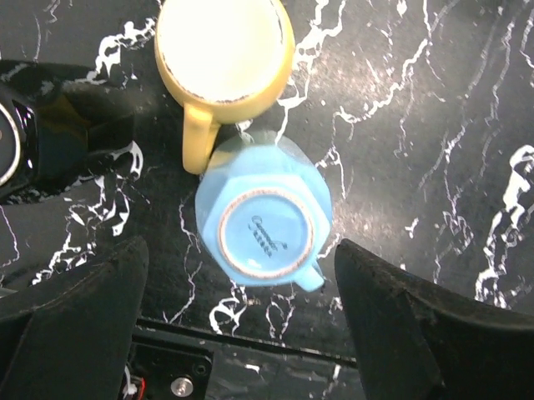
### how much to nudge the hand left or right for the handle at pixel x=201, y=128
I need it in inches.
0.8 inches to the left

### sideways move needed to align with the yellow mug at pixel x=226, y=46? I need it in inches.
0.2 inches to the left

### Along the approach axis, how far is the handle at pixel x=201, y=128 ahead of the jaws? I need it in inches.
2.5 inches

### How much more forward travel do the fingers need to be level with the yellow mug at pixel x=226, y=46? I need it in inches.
2.7 inches

